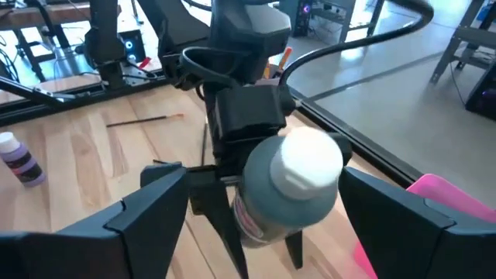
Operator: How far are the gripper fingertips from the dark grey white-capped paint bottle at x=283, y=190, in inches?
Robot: About 0.3 inches
